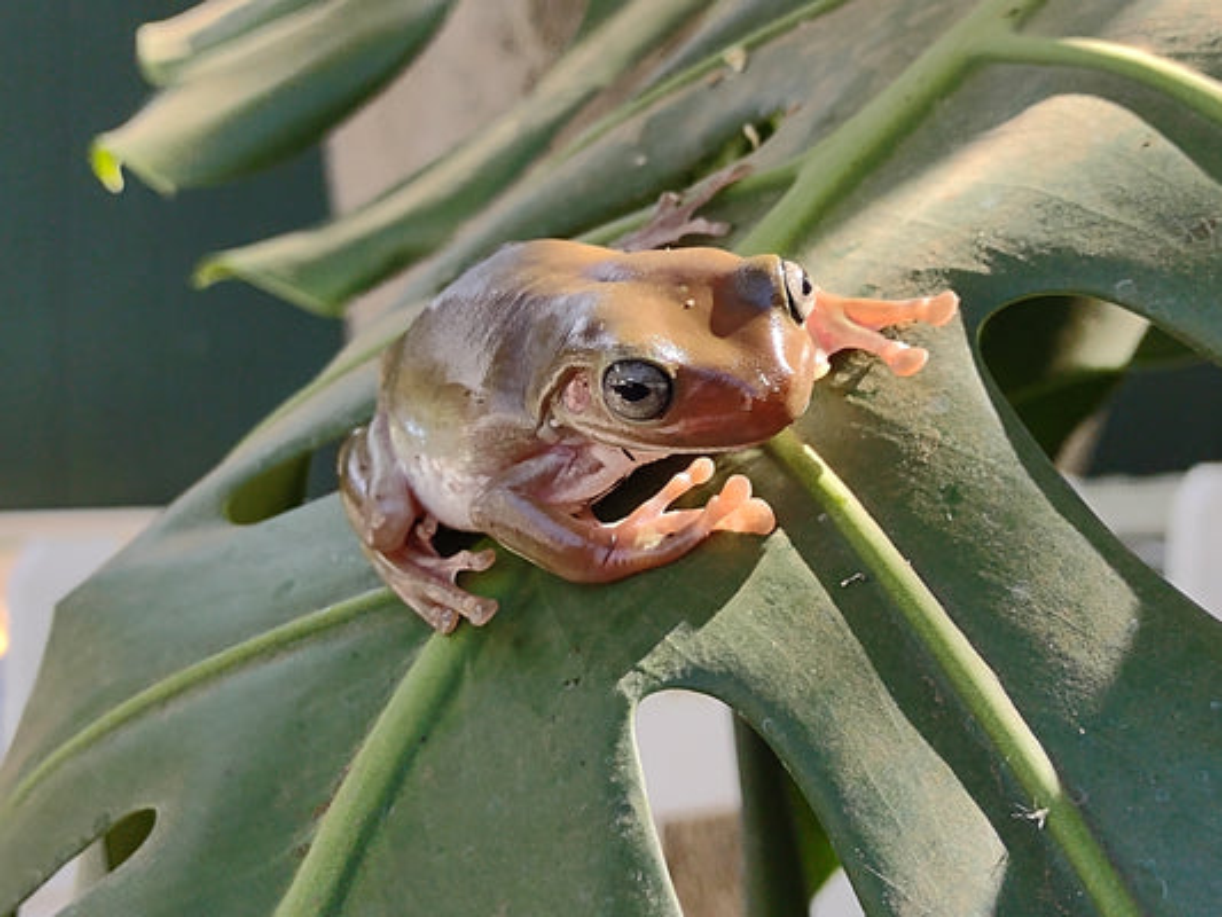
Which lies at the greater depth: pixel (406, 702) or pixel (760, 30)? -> Pixel (760, 30) is the more distant one.
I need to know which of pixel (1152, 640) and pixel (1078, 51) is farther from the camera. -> Looks like pixel (1078, 51).
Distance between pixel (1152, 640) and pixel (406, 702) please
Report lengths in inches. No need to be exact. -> 3 inches
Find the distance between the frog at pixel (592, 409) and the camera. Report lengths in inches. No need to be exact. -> I'd estimate 9 inches.
